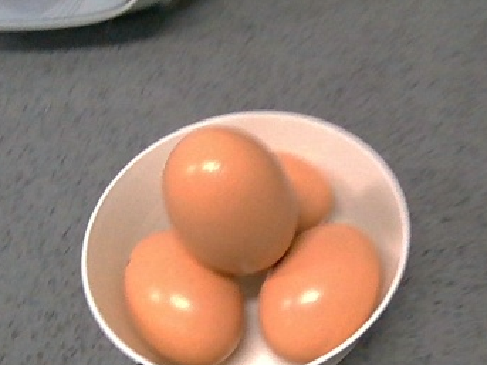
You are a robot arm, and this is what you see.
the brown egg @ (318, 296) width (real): 0.036 m.
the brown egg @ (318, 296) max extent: 0.053 m.
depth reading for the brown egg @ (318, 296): 0.192 m.
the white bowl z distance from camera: 0.224 m.
